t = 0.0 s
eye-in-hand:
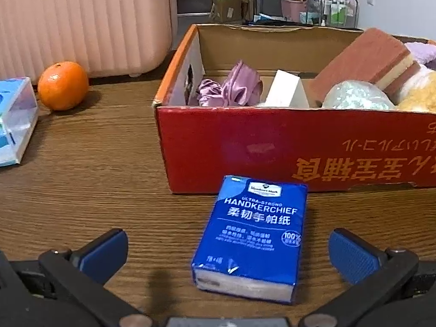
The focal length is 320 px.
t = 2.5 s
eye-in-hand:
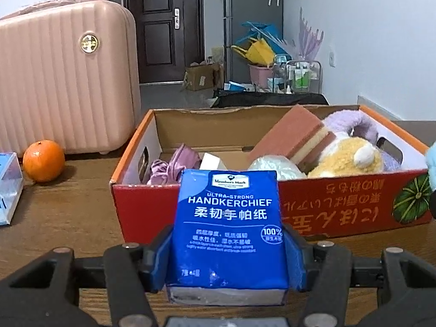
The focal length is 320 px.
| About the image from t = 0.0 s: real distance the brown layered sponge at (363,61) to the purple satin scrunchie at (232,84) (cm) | 13.1 |
